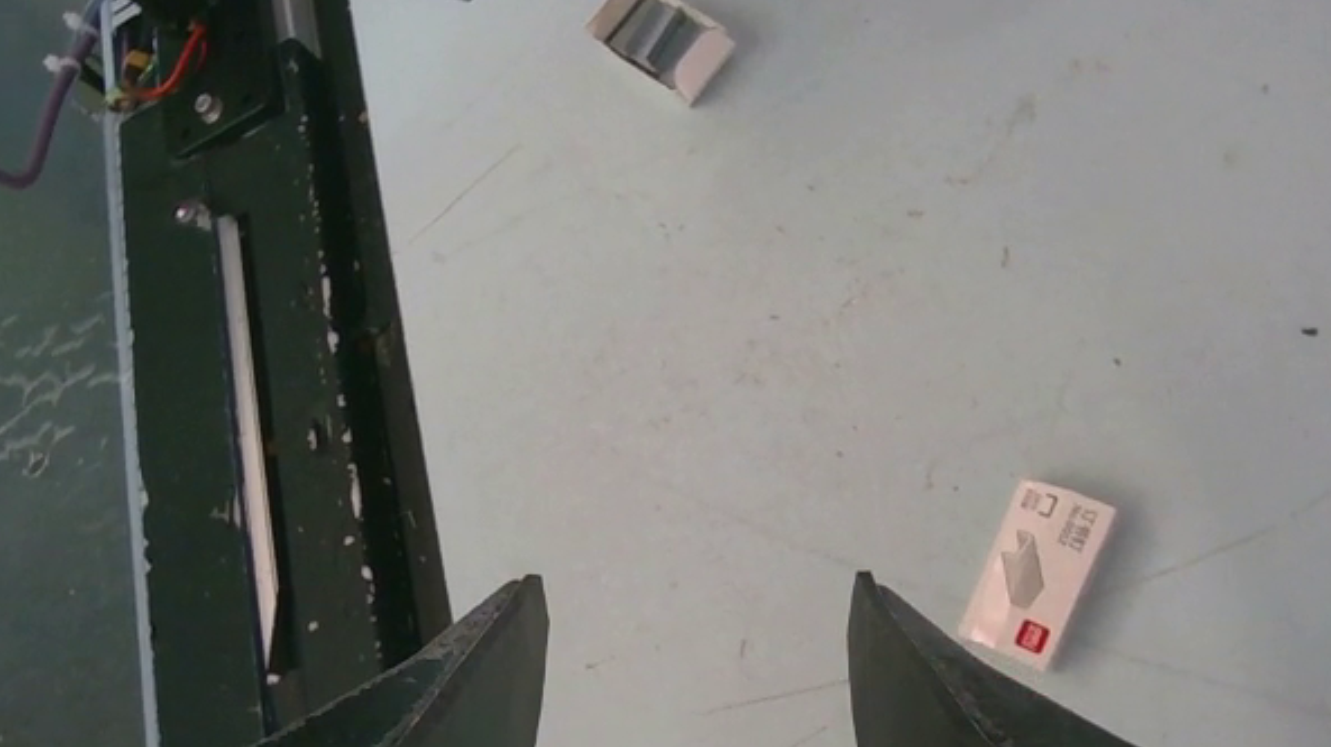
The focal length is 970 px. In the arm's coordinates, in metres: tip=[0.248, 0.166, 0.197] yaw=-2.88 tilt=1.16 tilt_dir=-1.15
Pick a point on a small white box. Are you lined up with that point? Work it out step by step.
Small white box: at (1056, 528)
Spot straight below the gripper: (888, 676)
Offset right in the image ≈ 0.057 m
Offset up in the image ≈ 0.042 m
Image right, in the arm's axes = (cos(yaw), sin(yaw)) = (cos(-2.88), sin(-2.88)) = (-0.966, -0.259)
Image up, in the arm's axes = (-sin(yaw), cos(yaw)) = (0.259, -0.966)
Move = offset right × image right + offset up × image up = 0.057 × (-0.966, -0.259) + 0.042 × (0.259, -0.966) = (-0.044, -0.055) m
New position = tip + move = (0.248, 0.166) + (-0.044, -0.055) = (0.204, 0.111) m
Distance to move = √((-0.044)² + (-0.055)²) = 0.070 m
Lined up (within 0.02 m)? 0.070 ≥ 0.02, so no
